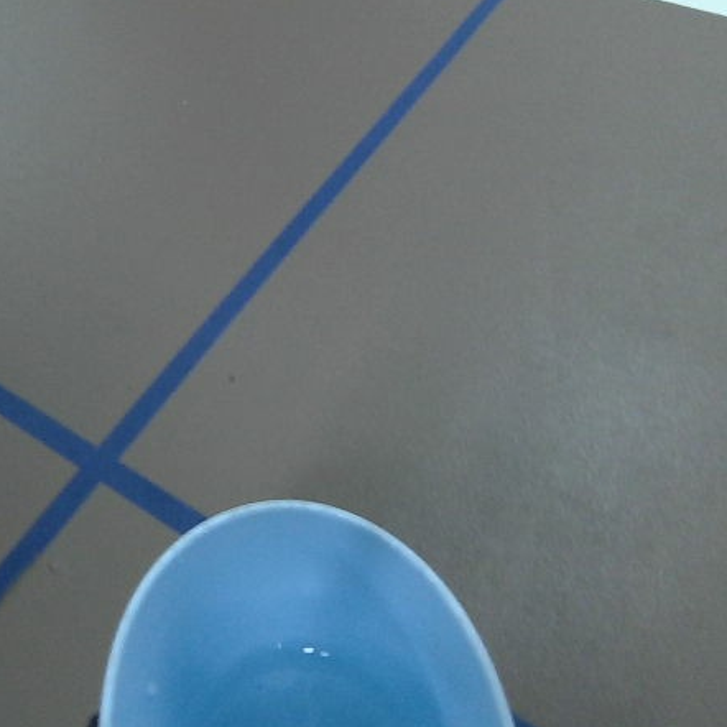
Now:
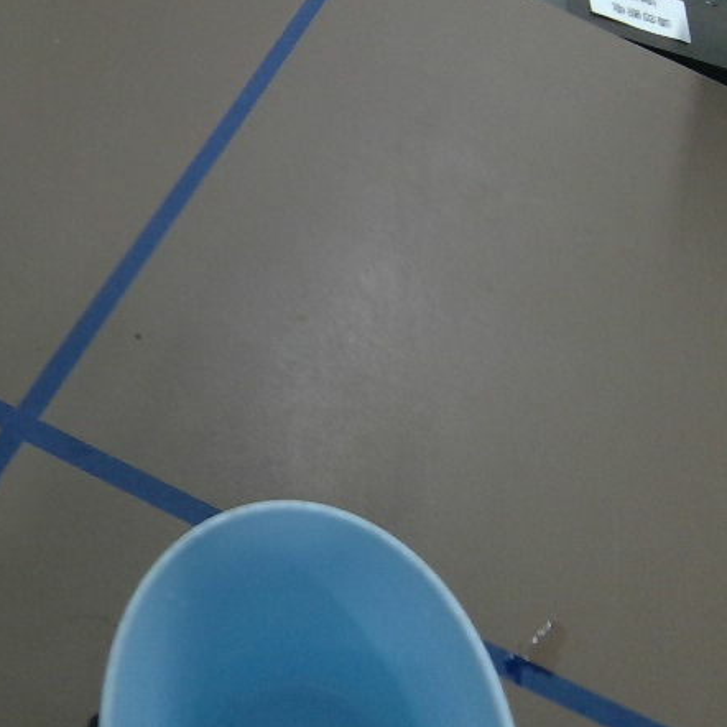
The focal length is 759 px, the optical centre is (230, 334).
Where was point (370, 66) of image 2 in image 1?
[518, 98]
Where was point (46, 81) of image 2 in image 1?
[170, 134]
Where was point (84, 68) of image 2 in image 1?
[208, 120]
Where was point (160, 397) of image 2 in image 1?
[247, 443]
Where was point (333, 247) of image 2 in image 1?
[461, 287]
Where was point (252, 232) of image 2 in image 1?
[367, 272]
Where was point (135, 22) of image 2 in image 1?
[264, 74]
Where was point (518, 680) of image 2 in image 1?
out of view
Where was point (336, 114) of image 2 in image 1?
[474, 148]
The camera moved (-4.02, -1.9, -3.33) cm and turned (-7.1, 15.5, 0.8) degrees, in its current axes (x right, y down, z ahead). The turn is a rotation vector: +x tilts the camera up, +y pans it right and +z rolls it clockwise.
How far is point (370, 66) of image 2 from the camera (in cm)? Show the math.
In image 1: (518, 98)
Lens distortion: small
With the camera's turn undone = (518, 98) rotated by (7.1, -15.5, -0.8) degrees = (304, 6)
Parallax in x = 304 - 370 = -66 px
Pixels from centre = 304 - 230 = 74 px
Depth = (focal length · move right - pixels from centre · move ahead) / parallax = (759 · (-4.02) - 74 · (-3.33)) / (-66) = (-3051.18 - (-246.42)) / (-66) = -2804.76 / (-66) = 42.5 cm
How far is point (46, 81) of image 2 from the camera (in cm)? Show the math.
In image 1: (170, 134)
Lens distortion: small
With the camera's turn undone = (170, 134) rotated by (7.1, -15.5, -0.8) degrees = (-58, 15)
Parallax in x = -58 - 46 = -104 px
Pixels from centre = -58 - 230 = -288 px
Depth = (focal length · move right - pixels from centre · move ahead) / parallax = (759 · (-4.02) - (-288) · (-3.33)) / (-104) = (-3051.18 - 959.04) / (-104) = -4010.22 / (-104) = 38.6 cm
